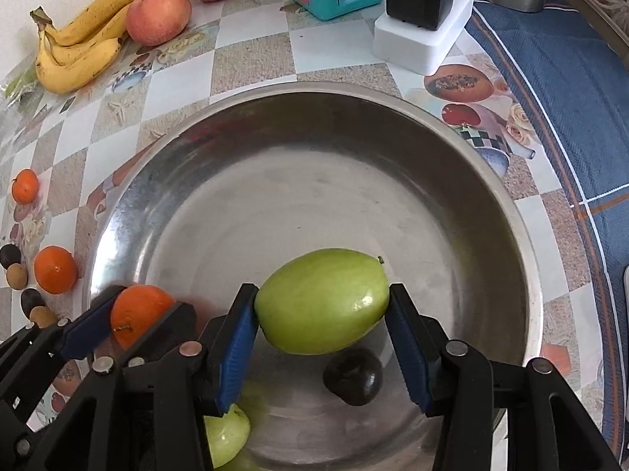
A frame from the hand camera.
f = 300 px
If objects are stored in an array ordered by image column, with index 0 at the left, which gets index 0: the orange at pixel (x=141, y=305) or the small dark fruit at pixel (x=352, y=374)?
the orange

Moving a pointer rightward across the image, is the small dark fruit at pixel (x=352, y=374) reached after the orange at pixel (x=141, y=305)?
yes

